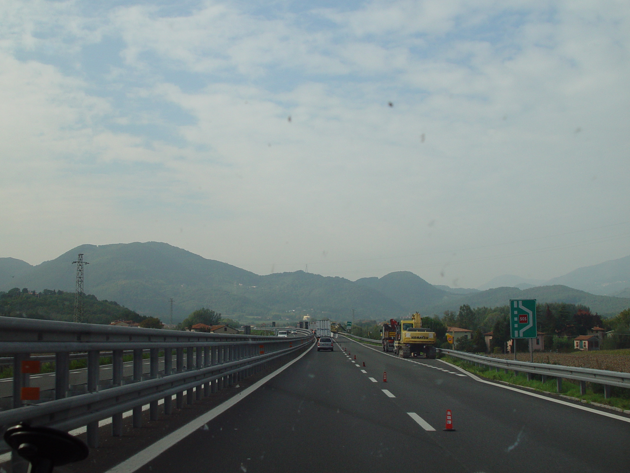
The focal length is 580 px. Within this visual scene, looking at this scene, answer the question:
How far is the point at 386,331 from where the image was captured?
53617 mm

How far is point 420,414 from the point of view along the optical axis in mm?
9848

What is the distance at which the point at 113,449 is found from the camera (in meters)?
6.52

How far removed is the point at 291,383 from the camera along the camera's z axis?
15.9 m

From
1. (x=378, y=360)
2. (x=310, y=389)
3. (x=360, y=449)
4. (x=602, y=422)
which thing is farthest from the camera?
(x=378, y=360)

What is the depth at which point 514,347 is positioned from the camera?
22337 mm

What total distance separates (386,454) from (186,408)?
4566mm

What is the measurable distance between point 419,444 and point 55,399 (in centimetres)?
430

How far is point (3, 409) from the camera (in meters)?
4.52

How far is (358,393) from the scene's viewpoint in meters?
13.4

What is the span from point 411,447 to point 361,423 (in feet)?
6.10

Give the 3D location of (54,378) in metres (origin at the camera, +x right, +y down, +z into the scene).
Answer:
(-2.56, 1.40, 5.70)

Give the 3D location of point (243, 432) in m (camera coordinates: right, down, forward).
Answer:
(-0.96, 2.64, 7.85)

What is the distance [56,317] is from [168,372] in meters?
14.1

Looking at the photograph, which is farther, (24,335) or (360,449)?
(360,449)

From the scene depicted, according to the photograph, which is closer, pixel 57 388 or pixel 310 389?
pixel 57 388

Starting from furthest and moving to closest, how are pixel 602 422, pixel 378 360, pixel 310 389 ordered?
pixel 378 360 > pixel 310 389 > pixel 602 422

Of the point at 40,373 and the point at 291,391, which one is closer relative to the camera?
the point at 40,373

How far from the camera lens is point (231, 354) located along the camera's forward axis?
14.8m

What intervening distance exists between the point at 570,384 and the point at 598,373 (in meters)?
4.50

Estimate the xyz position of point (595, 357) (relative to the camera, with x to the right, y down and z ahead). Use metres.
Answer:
(18.33, 7.88, 38.46)

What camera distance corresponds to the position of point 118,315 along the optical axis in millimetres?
32353

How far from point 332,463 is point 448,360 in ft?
93.7
